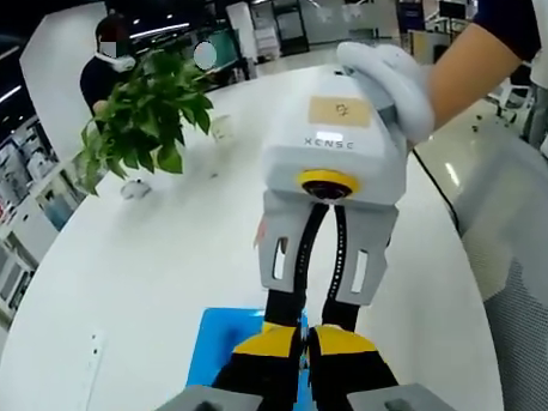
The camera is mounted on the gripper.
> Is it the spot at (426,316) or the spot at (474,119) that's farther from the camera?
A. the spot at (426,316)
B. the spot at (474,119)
B
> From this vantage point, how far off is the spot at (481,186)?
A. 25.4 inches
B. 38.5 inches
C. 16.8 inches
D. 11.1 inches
D
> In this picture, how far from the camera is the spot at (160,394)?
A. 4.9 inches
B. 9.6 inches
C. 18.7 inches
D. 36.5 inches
B
